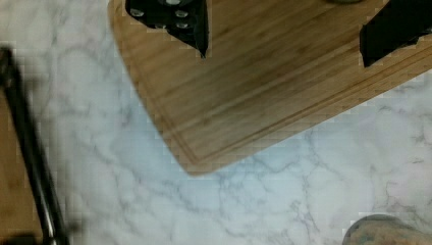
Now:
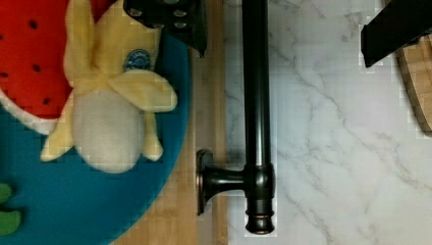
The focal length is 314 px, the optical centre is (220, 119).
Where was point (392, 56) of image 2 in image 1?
[156, 124]
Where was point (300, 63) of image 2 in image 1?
[99, 146]
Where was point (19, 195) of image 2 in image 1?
out of view
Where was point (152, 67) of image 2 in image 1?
out of view
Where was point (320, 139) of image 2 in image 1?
[127, 196]
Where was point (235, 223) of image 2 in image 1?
out of view
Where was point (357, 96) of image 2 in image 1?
[142, 158]
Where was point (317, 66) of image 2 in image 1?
[111, 145]
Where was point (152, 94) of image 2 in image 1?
out of view
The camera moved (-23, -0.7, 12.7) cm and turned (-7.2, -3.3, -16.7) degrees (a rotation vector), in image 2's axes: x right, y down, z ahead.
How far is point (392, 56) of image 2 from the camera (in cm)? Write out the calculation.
Same point in image 1: (156, 124)
Lens distortion: small
With the camera's turn undone = (156, 124) rotated by (7.2, 3.3, 16.7) degrees = (181, 69)
Parallax in x = 181 - 392 = -211 px
Pixels from centre = 181 - 220 = -39 px
Depth = (focal length * move right - pixels from centre * move ahead) / parallax = (314 * (-23) - (-39) * 12.7) / (-211) = (-7222 - (-495.3)) / (-211) = -6726.7 / (-211) = 31.9 cm
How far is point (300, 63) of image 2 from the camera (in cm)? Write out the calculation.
Same point in image 1: (99, 146)
Lens distortion: small
With the camera's turn undone = (99, 146) rotated by (7.2, 3.3, 16.7) degrees = (122, 74)
Parallax in x = 122 - 300 = -178 px
Pixels from centre = 122 - 220 = -98 px
Depth = (focal length * move right - pixels from centre * move ahead) / parallax = (314 * (-23) - (-98) * 12.7) / (-178) = (-7222 - (-1244.6)) / (-178) = -5977.4 / (-178) = 33.6 cm
